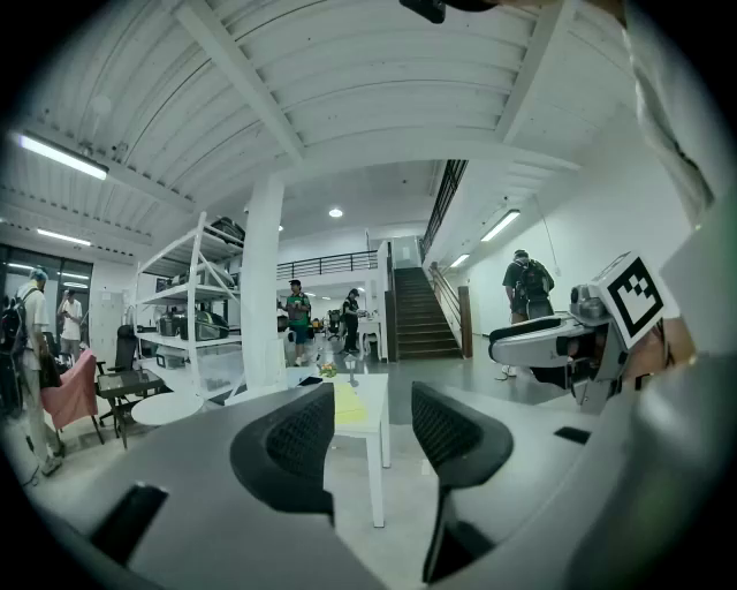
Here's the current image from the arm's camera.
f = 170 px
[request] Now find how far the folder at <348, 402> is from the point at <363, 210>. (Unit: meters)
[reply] 7.6 metres
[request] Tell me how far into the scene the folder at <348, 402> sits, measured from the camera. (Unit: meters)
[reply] 0.7 metres
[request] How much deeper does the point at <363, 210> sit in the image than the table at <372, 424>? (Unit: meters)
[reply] 6.4 metres
